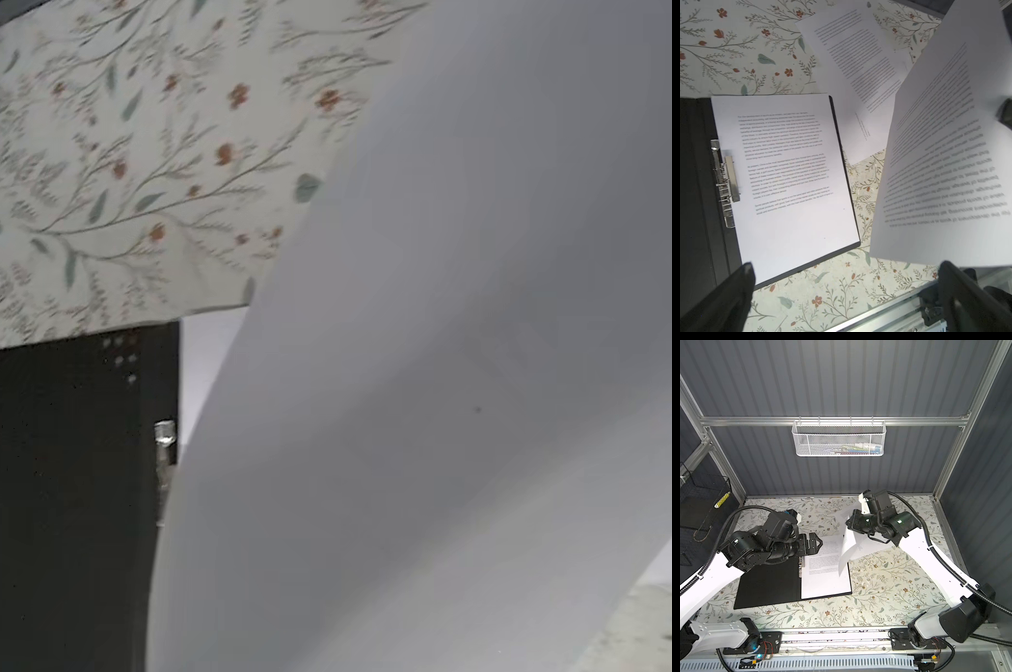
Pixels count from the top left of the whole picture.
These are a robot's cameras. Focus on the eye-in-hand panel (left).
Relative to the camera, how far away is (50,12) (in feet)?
1.965

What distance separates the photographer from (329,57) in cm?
45.2

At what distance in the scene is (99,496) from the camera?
466 millimetres

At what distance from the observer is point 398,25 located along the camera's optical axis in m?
0.434

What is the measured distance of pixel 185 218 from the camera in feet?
1.583

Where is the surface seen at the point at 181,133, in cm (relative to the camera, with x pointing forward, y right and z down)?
(49.8, -12.1, -14.5)

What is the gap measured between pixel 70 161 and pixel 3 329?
0.158m

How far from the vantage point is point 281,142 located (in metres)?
0.457

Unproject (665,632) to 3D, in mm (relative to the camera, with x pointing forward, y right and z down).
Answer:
(321, 136, 122)

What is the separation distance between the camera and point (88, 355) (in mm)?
498

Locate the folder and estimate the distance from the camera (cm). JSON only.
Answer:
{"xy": [53, 530], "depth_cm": 48.0}

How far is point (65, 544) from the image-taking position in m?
0.473

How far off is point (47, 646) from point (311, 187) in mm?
381
